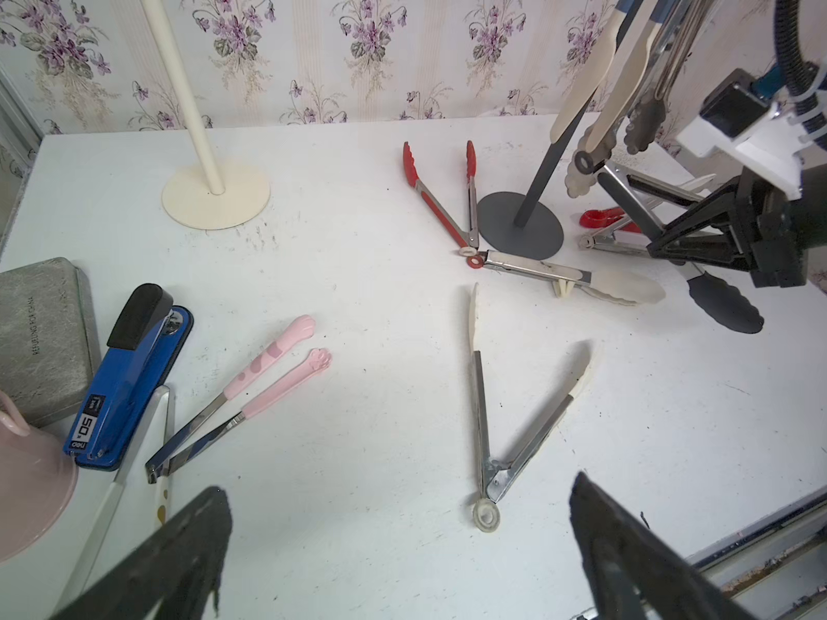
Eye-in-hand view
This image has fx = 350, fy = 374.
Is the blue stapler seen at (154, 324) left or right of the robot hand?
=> left
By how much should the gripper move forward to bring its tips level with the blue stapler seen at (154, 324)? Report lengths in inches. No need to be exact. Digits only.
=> 9
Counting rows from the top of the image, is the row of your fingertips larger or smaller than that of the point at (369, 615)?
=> smaller
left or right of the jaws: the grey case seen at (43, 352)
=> left
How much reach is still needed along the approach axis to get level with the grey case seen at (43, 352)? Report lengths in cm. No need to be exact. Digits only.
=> 20
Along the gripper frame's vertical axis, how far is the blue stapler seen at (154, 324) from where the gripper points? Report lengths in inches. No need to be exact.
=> 3 down
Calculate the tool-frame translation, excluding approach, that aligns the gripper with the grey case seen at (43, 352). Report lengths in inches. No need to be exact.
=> 13 left, 3 down
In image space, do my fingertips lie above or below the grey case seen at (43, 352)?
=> below
